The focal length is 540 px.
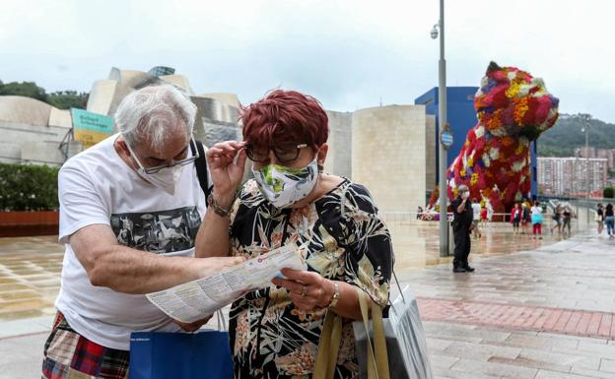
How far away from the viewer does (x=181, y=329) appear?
1650 millimetres

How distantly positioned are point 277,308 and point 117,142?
722 millimetres

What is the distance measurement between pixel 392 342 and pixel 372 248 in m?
0.26

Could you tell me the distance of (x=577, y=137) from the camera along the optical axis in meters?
69.6

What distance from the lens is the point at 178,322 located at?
5.05 ft

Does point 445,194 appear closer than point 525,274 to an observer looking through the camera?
No

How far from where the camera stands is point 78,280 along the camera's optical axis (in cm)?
163

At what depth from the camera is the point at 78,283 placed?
5.36 feet

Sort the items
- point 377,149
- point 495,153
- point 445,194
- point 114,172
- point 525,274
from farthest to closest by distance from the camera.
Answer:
point 377,149, point 495,153, point 445,194, point 525,274, point 114,172

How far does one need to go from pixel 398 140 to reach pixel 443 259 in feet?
97.6

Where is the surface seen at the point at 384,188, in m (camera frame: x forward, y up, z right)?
(41.03, 0.08, 5.89)

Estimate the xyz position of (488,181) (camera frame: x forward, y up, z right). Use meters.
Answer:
(26.86, 0.39, 9.01)

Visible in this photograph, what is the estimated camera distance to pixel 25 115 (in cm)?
4419

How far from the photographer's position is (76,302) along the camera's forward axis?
1.64 m

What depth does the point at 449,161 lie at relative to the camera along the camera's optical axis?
42.1 metres

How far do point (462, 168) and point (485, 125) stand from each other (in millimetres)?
2830

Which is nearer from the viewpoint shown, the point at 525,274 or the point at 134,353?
the point at 134,353

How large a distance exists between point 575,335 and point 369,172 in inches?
1439

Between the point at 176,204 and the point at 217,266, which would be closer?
the point at 217,266

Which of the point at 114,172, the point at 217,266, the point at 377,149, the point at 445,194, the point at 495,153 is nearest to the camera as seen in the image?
the point at 217,266

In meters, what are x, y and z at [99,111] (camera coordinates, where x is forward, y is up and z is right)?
(40.00, 5.78, -15.47)

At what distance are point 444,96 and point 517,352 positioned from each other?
30.0 ft

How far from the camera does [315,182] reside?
4.98 feet
